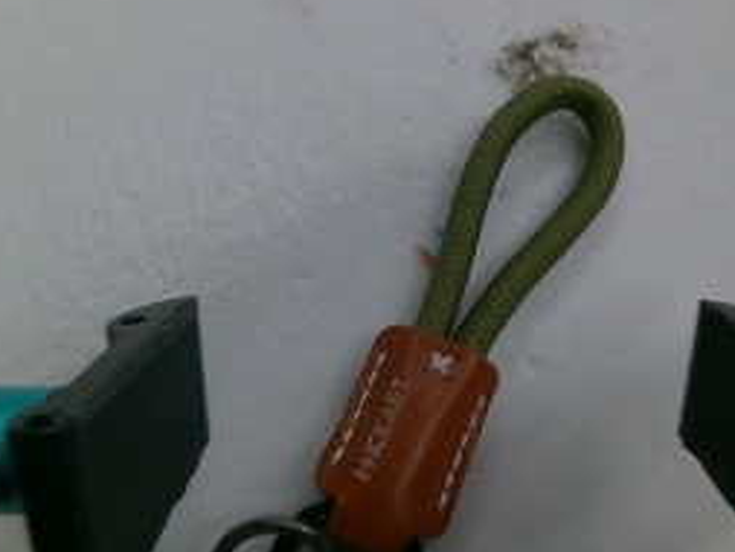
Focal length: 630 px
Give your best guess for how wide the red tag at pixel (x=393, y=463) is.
It's about 0.9 inches across.
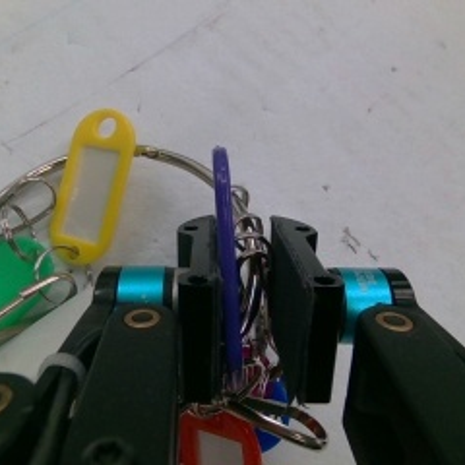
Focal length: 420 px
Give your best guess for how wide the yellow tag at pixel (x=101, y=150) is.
It's about 0.7 inches across.
